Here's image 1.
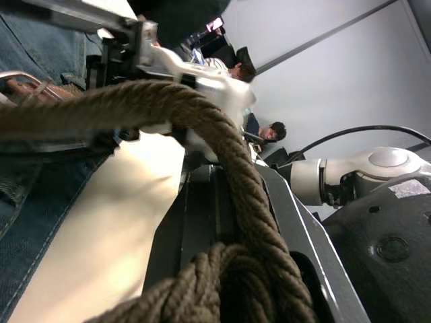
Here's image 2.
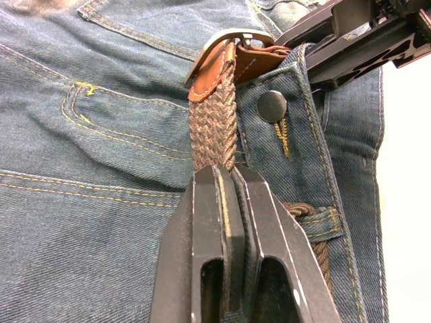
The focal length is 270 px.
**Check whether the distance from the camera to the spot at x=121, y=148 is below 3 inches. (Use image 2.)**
No.

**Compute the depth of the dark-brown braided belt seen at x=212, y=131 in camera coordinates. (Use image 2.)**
Approximately 4.2 inches.

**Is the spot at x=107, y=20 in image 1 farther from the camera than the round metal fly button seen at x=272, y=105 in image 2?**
Yes.

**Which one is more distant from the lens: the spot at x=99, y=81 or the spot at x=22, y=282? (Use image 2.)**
The spot at x=99, y=81.

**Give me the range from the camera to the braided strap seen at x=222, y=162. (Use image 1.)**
Approximately 2.7 inches.

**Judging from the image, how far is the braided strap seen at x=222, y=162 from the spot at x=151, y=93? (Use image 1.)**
Approximately 1.0 inches.

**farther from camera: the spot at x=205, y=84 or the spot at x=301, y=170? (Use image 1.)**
The spot at x=301, y=170.

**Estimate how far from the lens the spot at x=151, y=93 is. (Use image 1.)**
Approximately 2.7 inches.

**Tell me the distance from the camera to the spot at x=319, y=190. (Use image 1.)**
Approximately 12.8 inches.

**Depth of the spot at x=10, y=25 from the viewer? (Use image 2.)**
Approximately 8.9 inches.

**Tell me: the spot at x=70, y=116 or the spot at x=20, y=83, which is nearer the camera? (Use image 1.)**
The spot at x=70, y=116.

